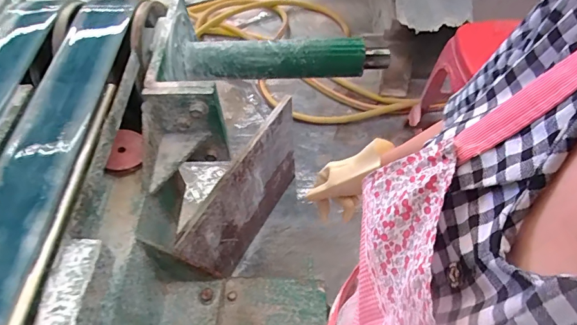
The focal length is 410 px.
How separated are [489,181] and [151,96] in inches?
26.64

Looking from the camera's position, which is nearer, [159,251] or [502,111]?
[502,111]

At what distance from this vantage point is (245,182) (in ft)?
3.731

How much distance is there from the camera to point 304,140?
1.619 meters

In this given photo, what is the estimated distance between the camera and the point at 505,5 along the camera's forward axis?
5.721 ft

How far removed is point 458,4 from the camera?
1.491m

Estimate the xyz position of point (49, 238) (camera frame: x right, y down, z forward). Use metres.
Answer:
(-0.323, 0.102, 0.557)

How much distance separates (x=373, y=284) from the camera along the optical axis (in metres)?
0.283

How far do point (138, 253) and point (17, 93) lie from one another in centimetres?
35.5

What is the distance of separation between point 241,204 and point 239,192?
5.4 centimetres

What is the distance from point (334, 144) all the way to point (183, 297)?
95.1 centimetres

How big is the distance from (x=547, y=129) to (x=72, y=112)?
2.290ft

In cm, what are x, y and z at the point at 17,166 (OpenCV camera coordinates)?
(-40.6, 0.5, 61.9)

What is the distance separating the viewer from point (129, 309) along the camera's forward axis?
695mm

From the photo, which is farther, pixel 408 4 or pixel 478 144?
pixel 408 4

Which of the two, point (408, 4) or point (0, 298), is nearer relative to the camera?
point (0, 298)

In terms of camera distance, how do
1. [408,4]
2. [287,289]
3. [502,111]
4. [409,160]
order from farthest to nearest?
[408,4]
[287,289]
[409,160]
[502,111]

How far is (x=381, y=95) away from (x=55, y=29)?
1222 mm

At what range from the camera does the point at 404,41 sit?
1.630 meters

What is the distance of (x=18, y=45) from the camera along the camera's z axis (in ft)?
2.665

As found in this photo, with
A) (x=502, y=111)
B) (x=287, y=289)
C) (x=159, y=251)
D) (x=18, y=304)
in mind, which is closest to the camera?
(x=502, y=111)

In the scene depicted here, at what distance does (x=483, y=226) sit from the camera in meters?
0.220

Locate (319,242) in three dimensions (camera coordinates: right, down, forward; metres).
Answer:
(0.103, 0.264, 1.358)
